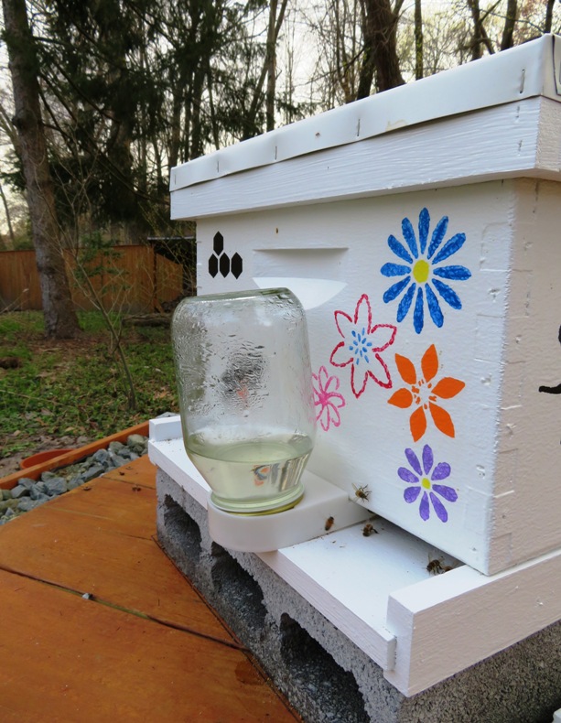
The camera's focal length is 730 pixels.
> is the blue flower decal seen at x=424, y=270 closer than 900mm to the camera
Yep.
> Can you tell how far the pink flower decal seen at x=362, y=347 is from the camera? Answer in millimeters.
527
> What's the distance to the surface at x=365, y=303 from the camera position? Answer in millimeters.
518
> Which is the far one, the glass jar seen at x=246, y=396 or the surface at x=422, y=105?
glass jar seen at x=246, y=396
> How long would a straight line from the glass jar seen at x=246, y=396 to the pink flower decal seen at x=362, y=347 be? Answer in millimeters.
94
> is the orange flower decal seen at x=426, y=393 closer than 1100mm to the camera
Yep.
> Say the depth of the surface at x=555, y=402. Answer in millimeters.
464
